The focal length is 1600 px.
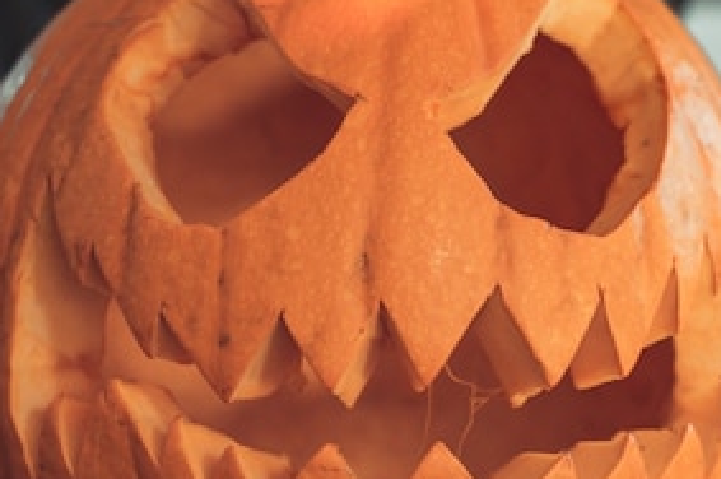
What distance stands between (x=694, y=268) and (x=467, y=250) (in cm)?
12

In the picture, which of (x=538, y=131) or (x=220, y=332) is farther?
(x=538, y=131)

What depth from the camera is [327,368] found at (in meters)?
0.68

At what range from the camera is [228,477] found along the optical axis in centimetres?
69

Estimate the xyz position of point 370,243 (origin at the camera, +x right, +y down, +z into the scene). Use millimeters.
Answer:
(4, 2, 685)

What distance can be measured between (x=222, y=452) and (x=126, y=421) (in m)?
0.04

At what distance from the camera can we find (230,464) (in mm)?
692

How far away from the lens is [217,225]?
751 mm

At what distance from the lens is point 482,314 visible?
0.71m

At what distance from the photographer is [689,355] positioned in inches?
30.2

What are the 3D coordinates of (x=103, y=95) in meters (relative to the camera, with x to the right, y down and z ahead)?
(-0.12, -0.07, 0.75)

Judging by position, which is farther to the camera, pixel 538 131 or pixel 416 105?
pixel 538 131

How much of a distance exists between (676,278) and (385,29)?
0.18 meters

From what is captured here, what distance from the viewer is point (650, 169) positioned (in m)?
0.75

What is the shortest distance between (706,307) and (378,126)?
186 mm

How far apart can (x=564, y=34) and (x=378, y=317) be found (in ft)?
0.63

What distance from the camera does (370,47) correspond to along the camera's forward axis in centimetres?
73

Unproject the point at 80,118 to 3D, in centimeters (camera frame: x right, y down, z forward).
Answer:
(-13, -6, 75)

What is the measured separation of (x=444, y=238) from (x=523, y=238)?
0.11ft

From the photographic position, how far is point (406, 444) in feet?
2.55
